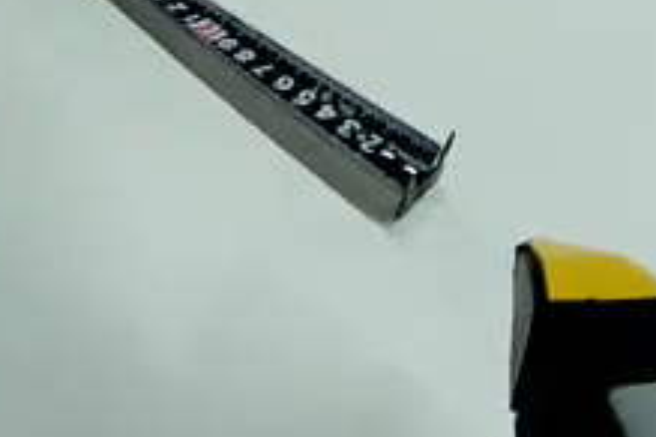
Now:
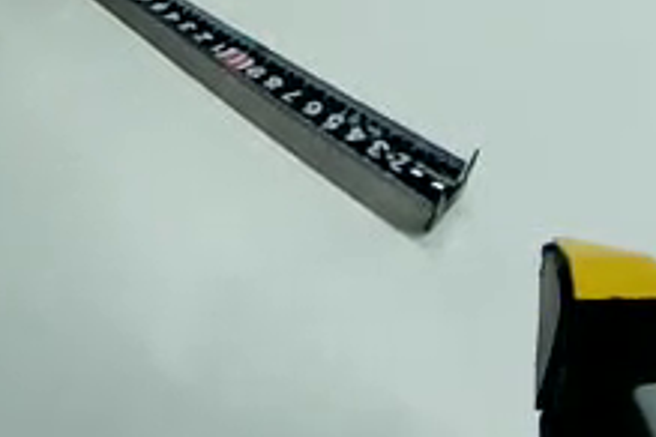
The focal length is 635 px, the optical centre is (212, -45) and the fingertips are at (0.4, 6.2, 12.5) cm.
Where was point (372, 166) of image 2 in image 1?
[343, 146]
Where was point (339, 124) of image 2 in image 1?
[311, 100]
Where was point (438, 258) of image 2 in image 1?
[410, 246]
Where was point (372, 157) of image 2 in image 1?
[343, 137]
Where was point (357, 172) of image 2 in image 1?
[327, 152]
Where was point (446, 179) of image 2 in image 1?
[419, 163]
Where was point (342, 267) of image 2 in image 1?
[318, 253]
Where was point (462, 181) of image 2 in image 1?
[437, 165]
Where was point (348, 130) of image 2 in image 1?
[319, 107]
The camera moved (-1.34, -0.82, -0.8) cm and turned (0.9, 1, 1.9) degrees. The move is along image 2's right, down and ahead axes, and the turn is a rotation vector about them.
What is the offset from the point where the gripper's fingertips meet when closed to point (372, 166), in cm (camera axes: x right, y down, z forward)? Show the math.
In image 1: (343, 146)
Lens distortion: too large to triangulate
Depth ≈ 20.3 cm
Right of the camera ≈ 5.5 cm
Down from the camera ≈ 7.2 cm
From the fingertips = (right, down, depth) - fingertips = (5.5, 7.2, 20.3) - (0.4, 6.2, 12.5) = (5.1, 1.0, 7.8) cm
Would the fingertips close on that exact spot? no
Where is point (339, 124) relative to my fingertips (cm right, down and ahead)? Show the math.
In image 1: (311, 100)
Lens distortion: too large to triangulate
Depth ≈ 22.2 cm
Right of the camera ≈ 4.7 cm
Down from the camera ≈ 6.1 cm
From the fingertips = (right, down, depth) - fingertips = (4.7, 6.1, 22.2) - (0.4, 6.2, 12.5) = (4.3, -0.1, 9.7) cm
Would the fingertips close on that exact spot? no
